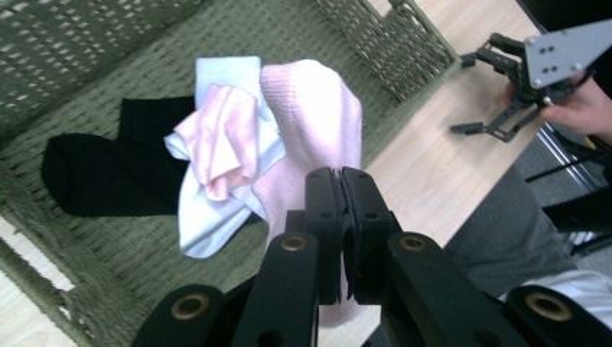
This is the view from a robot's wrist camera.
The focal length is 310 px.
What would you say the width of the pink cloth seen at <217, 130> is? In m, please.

0.068 metres

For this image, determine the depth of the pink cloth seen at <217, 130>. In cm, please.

29.0 centimetres

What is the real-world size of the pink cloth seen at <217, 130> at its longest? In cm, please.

11.1 centimetres

